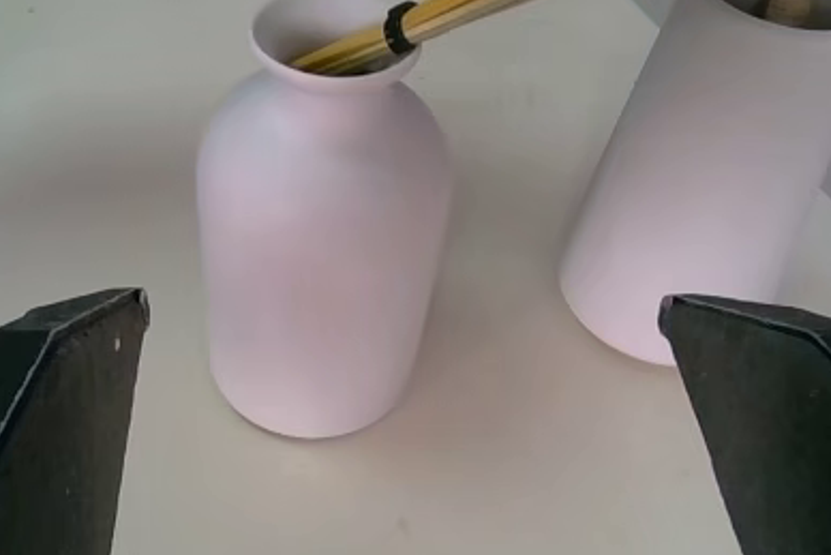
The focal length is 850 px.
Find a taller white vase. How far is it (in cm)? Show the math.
Pixel: (709, 151)
Edges: (621, 113), (815, 195)
Size in the image = √((815 - 621)² + (195 - 113)²) = 211 px
Actual size ≈ 7.0 cm
Distance = focal length · actual size / size in the image = 850 · 7.0 / 211 = 28.2 cm
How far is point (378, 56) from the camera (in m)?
0.230
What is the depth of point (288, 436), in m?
0.295
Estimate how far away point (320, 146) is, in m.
0.220
